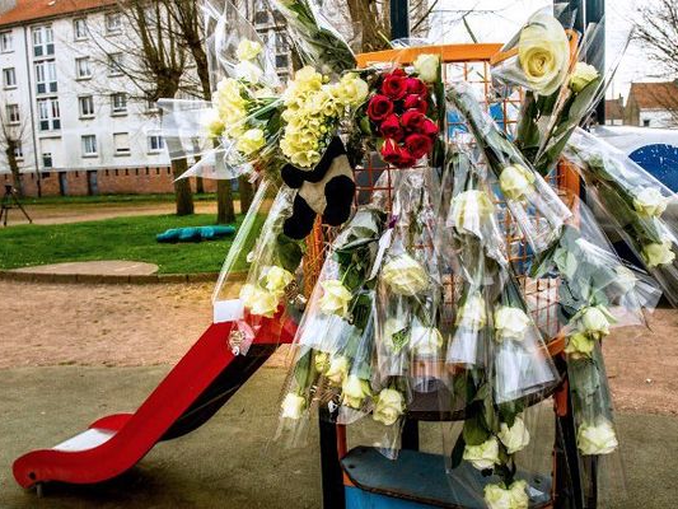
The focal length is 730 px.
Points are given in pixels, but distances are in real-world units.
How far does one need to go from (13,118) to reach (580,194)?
48.0m

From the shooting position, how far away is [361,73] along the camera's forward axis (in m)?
2.15

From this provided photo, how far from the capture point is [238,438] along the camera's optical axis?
4177 millimetres

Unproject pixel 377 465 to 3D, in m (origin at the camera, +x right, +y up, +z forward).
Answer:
(0.14, -0.79, 2.73)

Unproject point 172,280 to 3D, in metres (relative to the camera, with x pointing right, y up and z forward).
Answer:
(-2.17, -0.34, 9.45)

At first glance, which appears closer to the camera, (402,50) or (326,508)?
(402,50)

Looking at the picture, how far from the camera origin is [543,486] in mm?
2513

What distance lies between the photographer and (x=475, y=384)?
204cm

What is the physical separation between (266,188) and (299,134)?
1.29 ft

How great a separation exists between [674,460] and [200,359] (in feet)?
8.07

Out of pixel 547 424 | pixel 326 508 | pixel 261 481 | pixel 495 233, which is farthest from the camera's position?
pixel 261 481

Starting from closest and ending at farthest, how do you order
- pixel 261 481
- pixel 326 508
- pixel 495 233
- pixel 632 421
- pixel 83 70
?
pixel 495 233 < pixel 326 508 < pixel 261 481 < pixel 632 421 < pixel 83 70

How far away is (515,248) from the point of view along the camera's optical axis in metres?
2.31

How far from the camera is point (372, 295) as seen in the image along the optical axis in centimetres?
209

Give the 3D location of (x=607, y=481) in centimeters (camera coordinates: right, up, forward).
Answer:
(85, -71, 229)

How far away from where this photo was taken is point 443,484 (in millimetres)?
2568

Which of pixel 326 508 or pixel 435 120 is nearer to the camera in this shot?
pixel 435 120

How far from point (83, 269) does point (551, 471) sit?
9.02 meters

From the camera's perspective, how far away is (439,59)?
80.6 inches

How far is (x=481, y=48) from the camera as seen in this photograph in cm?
226

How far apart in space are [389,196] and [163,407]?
1557 millimetres

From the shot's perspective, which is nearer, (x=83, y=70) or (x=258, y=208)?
(x=258, y=208)

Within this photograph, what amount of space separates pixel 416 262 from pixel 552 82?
0.61 m
